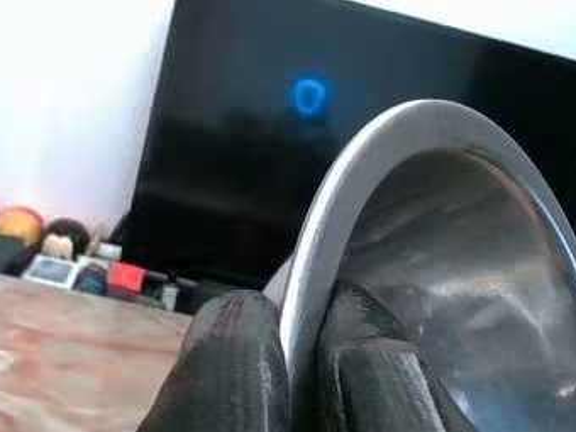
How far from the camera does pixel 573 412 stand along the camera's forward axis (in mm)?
179

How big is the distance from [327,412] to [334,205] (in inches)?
1.24

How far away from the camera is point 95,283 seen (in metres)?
1.236

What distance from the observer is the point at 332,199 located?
0.311 ft

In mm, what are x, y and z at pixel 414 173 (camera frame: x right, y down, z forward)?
(25, -8, 138)

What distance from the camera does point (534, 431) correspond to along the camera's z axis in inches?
6.98

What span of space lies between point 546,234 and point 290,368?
112 mm

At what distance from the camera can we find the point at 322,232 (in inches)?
3.58

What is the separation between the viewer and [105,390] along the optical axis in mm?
613

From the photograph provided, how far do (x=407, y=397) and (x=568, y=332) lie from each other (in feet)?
0.420

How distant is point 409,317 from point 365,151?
6.9cm

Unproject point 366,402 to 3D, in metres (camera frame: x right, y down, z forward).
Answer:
(0.008, 0.018, 0.067)

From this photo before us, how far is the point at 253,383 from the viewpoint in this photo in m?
0.066

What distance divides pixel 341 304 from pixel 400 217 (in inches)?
2.54

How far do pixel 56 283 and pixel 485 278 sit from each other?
1.088 m

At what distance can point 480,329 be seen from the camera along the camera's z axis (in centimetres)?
17.6

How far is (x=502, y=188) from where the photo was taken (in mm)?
163

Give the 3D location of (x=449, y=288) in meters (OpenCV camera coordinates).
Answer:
(0.039, 0.018, 0.168)
